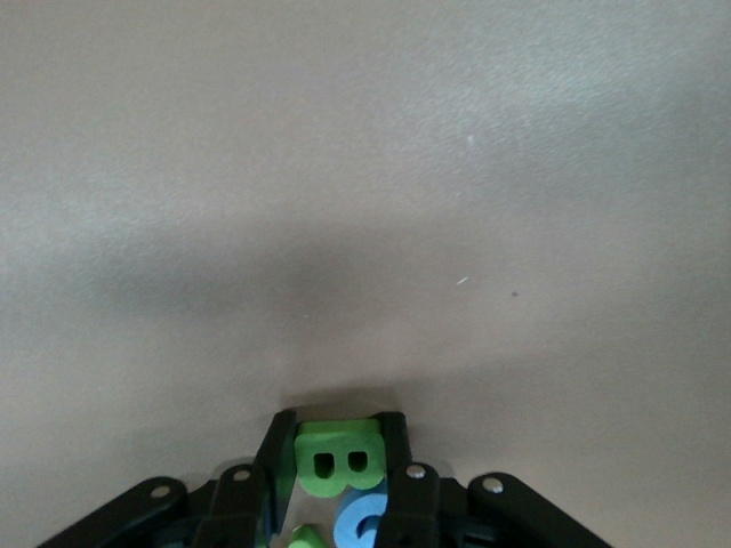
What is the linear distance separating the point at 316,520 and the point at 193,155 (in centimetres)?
13.7

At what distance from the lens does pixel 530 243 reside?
14.4 cm

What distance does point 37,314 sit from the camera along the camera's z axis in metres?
0.153

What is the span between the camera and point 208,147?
0.465ft

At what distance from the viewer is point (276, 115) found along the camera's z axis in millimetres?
139

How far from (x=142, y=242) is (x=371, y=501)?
11.9 cm

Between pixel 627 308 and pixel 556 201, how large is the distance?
0.144ft

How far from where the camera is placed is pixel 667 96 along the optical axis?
0.444ft

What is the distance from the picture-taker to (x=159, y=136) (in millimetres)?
142

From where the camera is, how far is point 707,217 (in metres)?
0.141

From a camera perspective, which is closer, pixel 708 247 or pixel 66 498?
pixel 708 247

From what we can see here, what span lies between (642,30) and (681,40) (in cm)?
1.2

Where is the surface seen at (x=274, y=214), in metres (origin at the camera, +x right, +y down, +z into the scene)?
(-0.031, -0.020, 0.145)

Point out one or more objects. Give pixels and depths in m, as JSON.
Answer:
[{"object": "blue letter", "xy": [362, 521], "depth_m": 0.159}]

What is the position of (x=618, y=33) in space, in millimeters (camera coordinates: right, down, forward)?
(76, -74, 133)

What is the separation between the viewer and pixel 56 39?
13.7 cm
